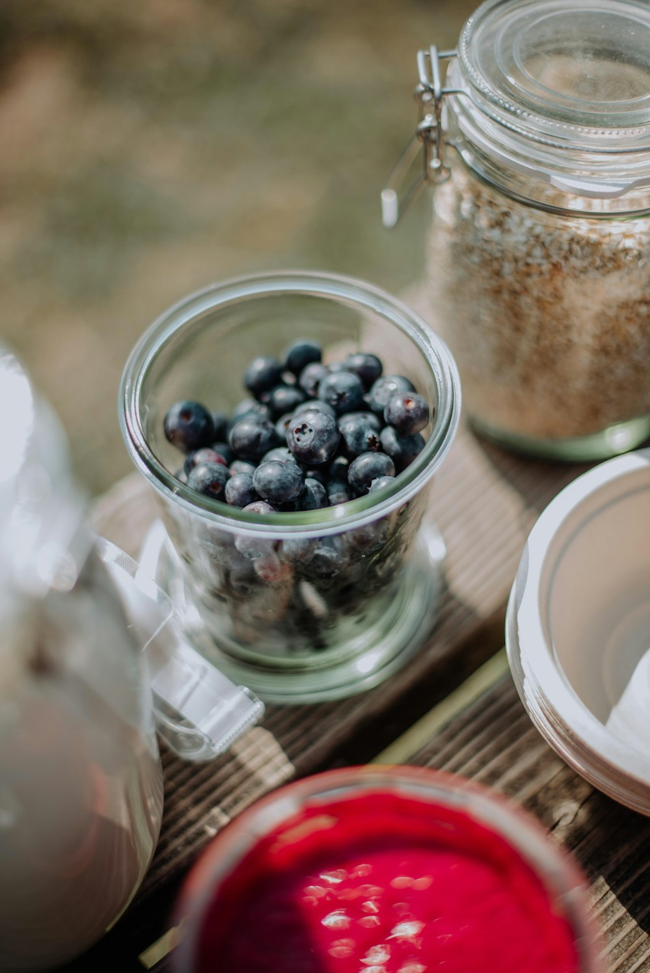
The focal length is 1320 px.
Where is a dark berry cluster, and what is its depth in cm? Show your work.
Position in the image: (303, 434)
Edges: (186, 455), (429, 408)
Size in pixels = √((429 - 186)² + (455 - 408)²) = 248 px
Actual size ≈ 7.4 cm
Depth = focal length × actual size / size in pixels = 1320 × 7.4 / 248 = 39.4 cm
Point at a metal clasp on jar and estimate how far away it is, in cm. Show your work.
Position in the image: (420, 139)
Edges: (393, 225), (444, 52)
Size in pixels = √((444 - 393)² + (225 - 52)²) = 180 px
Actual size ≈ 5.7 cm
Depth = focal length × actual size / size in pixels = 1320 × 5.7 / 180 = 41.8 cm
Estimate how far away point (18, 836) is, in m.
0.300
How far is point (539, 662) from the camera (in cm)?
34.8
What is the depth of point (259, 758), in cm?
38.8
